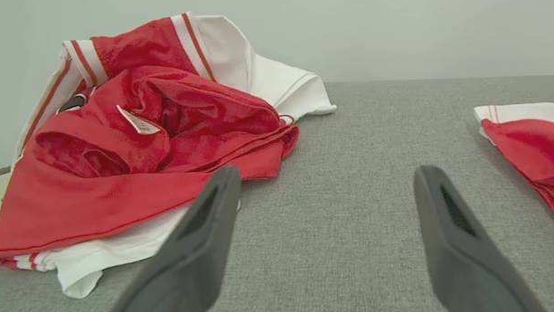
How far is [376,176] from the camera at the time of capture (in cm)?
29.6

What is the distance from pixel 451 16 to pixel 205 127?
403 mm

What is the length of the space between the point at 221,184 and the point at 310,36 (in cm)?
54.6

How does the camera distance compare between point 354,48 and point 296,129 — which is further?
point 354,48

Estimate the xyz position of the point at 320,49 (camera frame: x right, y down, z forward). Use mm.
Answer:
(60, -153, 625)

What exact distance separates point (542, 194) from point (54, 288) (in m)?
0.288

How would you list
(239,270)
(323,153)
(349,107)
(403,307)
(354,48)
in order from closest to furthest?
(403,307)
(239,270)
(323,153)
(349,107)
(354,48)

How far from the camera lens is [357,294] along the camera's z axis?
0.225 m

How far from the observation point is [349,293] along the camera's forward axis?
226 mm

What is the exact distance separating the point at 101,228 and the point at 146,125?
0.273 feet

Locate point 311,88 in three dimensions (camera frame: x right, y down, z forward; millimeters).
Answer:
(29, -60, 389)

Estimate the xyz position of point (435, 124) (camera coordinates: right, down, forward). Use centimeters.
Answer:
(12.7, -2.6, 35.0)

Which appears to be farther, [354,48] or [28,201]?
[354,48]

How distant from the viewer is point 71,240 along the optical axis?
0.892ft

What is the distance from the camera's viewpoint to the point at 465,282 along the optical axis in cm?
7.7

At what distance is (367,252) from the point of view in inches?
9.63

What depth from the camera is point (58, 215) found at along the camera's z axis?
0.280 meters

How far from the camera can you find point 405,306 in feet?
0.705

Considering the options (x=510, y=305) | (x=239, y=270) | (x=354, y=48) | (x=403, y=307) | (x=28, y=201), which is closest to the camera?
(x=510, y=305)

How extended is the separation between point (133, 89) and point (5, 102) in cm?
53.5

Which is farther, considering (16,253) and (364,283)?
(16,253)

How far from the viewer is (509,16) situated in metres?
0.560

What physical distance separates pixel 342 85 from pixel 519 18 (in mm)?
299
